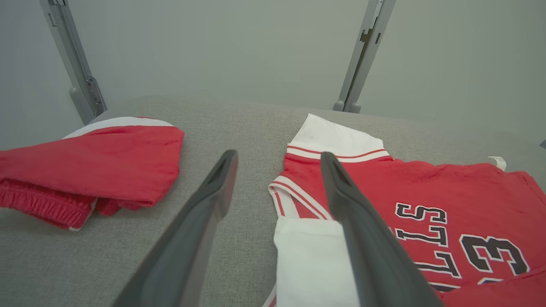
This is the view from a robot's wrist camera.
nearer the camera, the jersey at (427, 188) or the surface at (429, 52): The jersey at (427, 188)
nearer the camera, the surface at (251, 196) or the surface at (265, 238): The surface at (265, 238)
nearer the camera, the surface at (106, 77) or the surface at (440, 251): The surface at (440, 251)
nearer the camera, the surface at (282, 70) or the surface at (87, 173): The surface at (87, 173)
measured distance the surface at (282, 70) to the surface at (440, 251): 703 millimeters
